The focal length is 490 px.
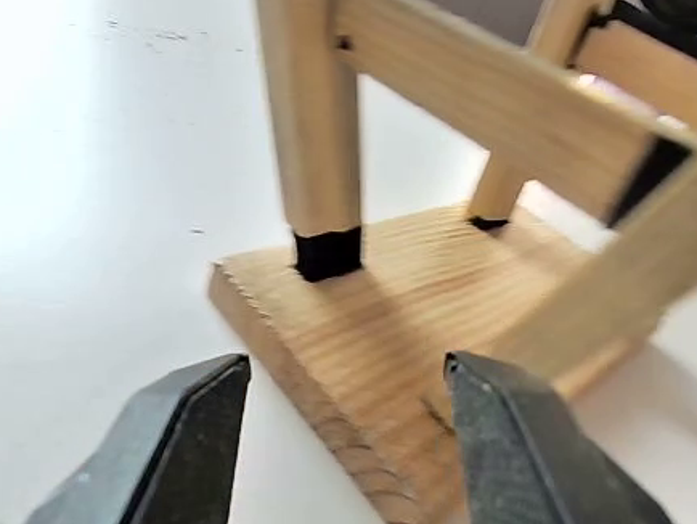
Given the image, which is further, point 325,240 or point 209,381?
point 325,240

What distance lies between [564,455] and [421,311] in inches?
6.35

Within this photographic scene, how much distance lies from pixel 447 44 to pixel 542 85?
31mm

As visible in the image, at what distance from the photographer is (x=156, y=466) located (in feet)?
0.198

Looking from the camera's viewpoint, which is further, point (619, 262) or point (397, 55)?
point (397, 55)

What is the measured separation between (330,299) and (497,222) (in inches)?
5.64

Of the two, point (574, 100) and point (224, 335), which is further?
point (224, 335)

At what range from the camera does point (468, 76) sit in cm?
14.2

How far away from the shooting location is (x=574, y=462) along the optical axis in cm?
5.8

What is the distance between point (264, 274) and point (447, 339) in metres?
0.084

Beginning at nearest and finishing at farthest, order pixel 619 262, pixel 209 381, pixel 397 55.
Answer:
pixel 209 381, pixel 619 262, pixel 397 55

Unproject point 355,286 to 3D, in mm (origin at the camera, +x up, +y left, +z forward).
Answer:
(-11, -3, 221)

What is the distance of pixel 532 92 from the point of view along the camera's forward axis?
0.130m

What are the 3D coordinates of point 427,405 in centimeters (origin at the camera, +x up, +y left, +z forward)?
(-5.3, -2.9, 17.2)

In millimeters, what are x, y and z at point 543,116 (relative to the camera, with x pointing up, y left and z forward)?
(36, -50, 129)

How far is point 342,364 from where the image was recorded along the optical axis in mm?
180

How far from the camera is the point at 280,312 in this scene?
193 millimetres

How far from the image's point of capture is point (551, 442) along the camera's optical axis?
0.061 m

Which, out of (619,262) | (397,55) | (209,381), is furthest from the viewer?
(397,55)

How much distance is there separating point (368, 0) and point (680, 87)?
0.177 meters

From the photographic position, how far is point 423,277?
0.794 feet

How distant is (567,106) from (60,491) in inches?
5.07

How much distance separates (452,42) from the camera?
14.4cm
